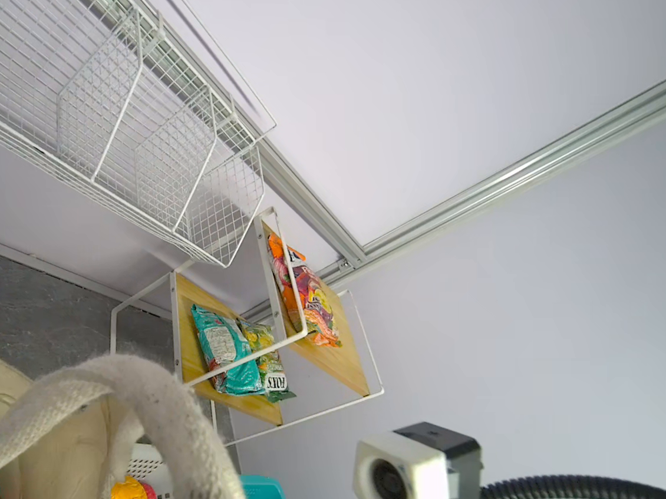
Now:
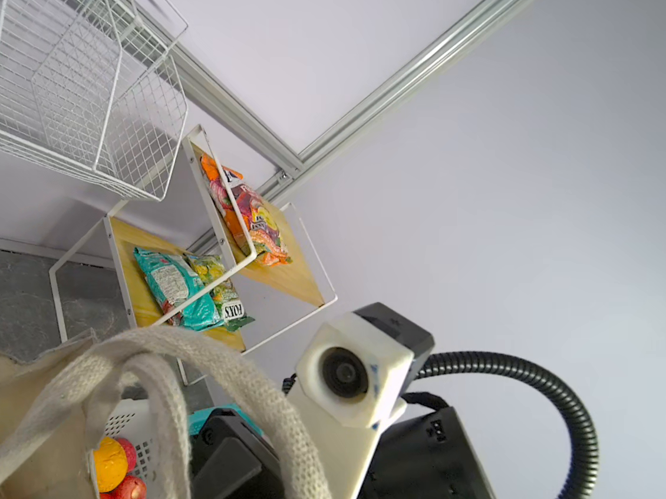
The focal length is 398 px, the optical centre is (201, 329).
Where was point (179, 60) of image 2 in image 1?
[263, 150]
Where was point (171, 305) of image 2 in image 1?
[217, 364]
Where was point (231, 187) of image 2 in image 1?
[293, 266]
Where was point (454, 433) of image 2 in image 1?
moved
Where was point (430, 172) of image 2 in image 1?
[496, 286]
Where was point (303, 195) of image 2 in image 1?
[362, 285]
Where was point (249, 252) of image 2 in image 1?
[301, 329]
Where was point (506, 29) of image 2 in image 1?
[587, 165]
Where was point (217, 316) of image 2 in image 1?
[260, 384]
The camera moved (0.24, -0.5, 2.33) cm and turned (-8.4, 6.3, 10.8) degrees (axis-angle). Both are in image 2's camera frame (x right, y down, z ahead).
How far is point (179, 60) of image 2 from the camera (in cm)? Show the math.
Match in image 1: (263, 150)
Lens distortion: small, but non-square pixels can throw off triangulation
Depth ≈ 50.2 cm
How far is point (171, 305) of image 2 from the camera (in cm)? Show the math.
Match in image 1: (217, 364)
Lens distortion: small
Without the rotation = (217, 364) rotated by (8.4, -6.3, -10.8) degrees = (174, 306)
Disparity in x = 174 − 171 = 3 px, too small to triangulate
Depth ≈ 59.6 cm
